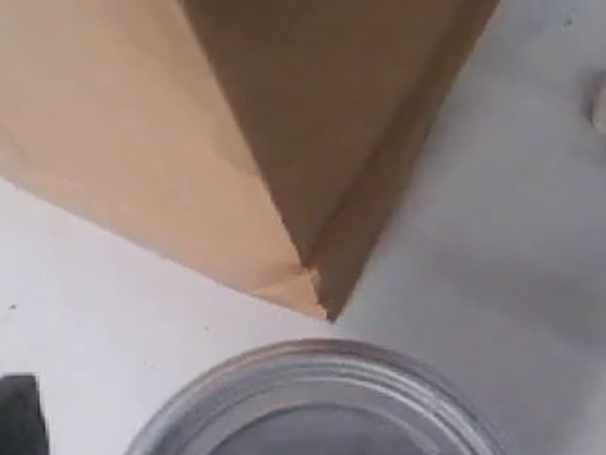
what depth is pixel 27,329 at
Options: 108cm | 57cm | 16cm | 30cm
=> 30cm
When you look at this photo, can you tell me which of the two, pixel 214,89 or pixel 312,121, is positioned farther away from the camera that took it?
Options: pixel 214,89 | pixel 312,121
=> pixel 312,121
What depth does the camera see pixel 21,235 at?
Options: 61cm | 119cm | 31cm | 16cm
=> 31cm
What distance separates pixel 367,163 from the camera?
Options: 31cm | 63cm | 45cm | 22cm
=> 22cm
